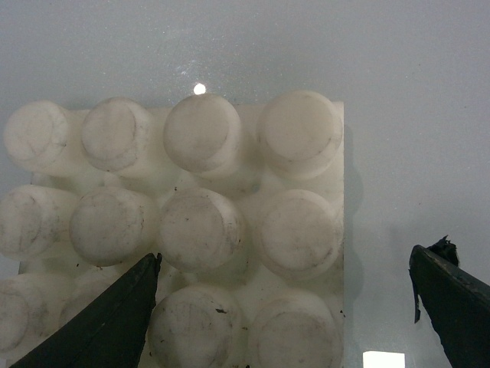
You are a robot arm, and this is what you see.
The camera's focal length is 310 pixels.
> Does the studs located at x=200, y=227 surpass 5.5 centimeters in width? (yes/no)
no
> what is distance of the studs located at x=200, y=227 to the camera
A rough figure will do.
9 centimeters
